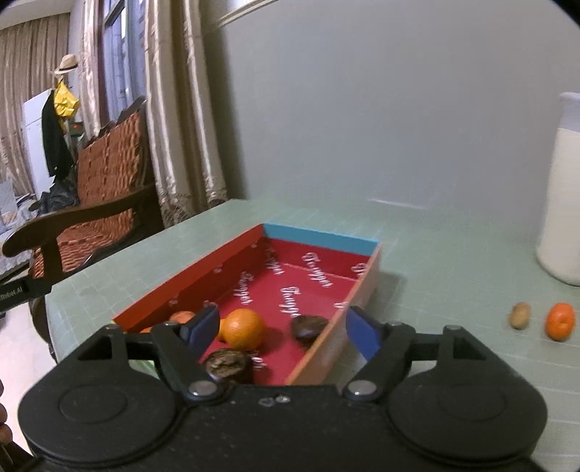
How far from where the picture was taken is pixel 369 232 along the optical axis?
42.5cm

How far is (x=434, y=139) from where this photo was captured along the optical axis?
387mm

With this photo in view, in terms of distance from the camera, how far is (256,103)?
0.599 meters

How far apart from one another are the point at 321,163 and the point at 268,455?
0.570 meters

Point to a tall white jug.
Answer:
(564,203)

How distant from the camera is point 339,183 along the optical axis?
54.9cm

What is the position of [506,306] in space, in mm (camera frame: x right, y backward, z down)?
(250, -220, 66)

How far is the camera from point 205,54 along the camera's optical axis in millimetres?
617

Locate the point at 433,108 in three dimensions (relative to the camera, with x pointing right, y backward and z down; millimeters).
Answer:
(256, -364, -237)

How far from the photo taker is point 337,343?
194 millimetres

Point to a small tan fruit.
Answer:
[520,315]

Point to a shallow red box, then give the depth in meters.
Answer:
[203,280], 0.285 meters

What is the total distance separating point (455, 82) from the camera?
0.317 metres

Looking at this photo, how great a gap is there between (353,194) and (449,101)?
0.274m

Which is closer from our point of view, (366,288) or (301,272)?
(366,288)

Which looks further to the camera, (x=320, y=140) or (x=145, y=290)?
(x=320, y=140)

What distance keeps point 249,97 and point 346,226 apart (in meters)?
0.416

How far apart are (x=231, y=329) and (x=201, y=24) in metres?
0.830

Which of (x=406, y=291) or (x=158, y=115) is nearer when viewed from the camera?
(x=406, y=291)

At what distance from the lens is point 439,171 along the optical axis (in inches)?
15.91
